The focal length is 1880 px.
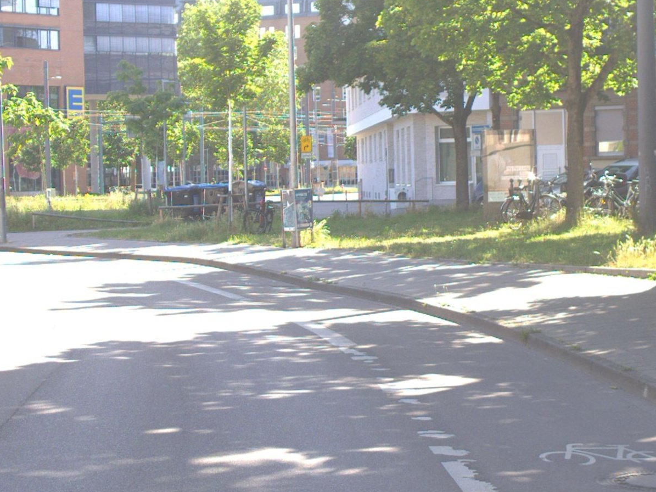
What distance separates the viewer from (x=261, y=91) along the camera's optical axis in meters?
48.8

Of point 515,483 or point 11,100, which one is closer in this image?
point 515,483

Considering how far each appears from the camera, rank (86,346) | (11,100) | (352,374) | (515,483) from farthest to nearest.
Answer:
(11,100)
(86,346)
(352,374)
(515,483)

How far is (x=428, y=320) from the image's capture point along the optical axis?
21.6 metres

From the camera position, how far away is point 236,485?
967cm

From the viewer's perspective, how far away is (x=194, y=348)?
18.0 meters

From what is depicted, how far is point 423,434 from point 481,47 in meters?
32.7

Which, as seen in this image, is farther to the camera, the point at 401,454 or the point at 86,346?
the point at 86,346

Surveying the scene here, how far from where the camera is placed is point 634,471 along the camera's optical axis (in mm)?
10195

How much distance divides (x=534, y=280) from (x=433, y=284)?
147 centimetres

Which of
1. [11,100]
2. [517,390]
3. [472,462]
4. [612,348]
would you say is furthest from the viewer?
[11,100]

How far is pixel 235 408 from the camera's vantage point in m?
12.9

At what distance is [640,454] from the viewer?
10782 millimetres

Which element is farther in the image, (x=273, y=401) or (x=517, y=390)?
(x=517, y=390)

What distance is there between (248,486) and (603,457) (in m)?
2.26

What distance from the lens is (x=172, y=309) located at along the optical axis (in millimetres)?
23605

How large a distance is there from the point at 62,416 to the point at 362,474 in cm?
308

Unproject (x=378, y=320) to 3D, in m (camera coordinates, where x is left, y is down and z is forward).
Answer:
(-0.58, 0.85, 21.71)

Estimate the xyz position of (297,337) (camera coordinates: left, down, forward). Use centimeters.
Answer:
(31, 93, 1935)

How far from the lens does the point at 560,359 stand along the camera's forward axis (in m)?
16.9

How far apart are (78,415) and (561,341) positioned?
21.9 feet

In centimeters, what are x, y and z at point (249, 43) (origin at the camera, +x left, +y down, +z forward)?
(198, -508, 4733)

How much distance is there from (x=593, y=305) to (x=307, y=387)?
7.39 m
